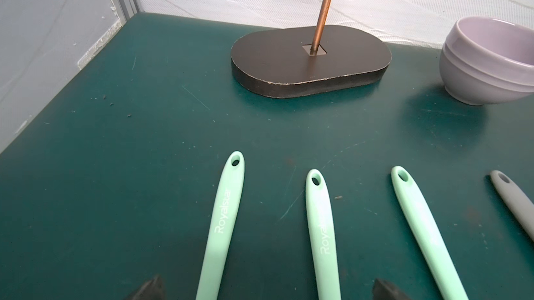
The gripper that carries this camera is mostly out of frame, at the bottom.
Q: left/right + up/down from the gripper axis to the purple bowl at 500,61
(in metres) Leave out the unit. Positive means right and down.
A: [0.23, -0.08]
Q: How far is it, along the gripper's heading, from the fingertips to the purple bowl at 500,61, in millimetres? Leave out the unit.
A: 171
